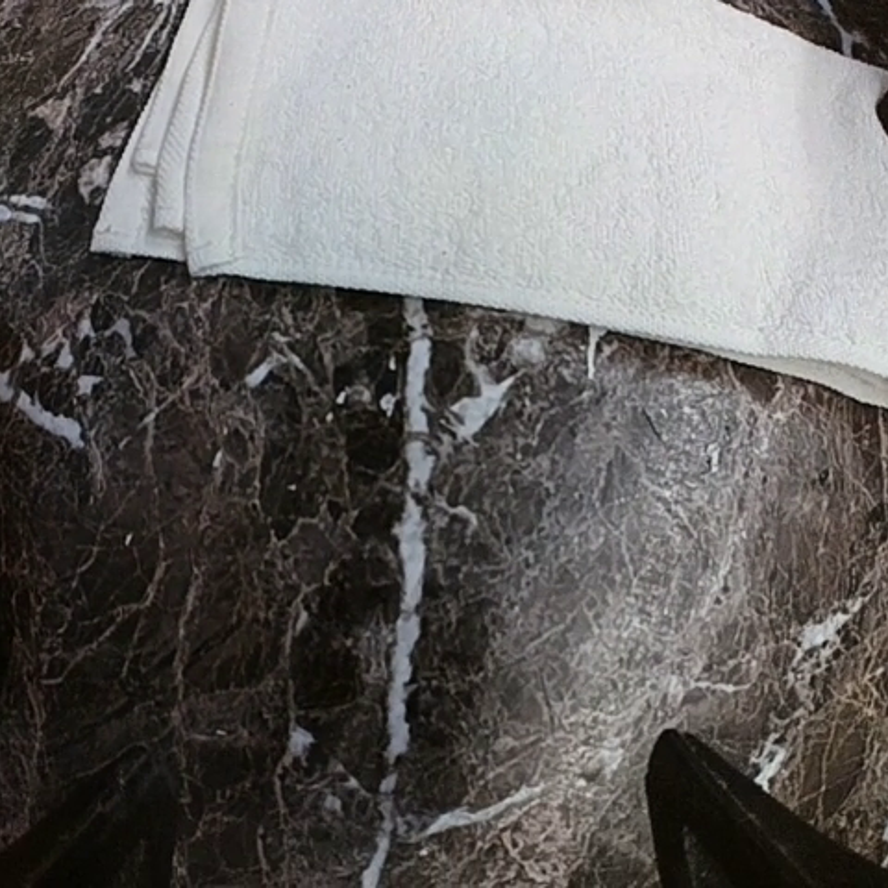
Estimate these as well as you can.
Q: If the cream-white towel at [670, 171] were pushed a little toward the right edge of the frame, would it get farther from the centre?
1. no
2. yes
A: 2. yes
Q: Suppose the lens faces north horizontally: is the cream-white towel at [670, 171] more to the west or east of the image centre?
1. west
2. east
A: 2. east
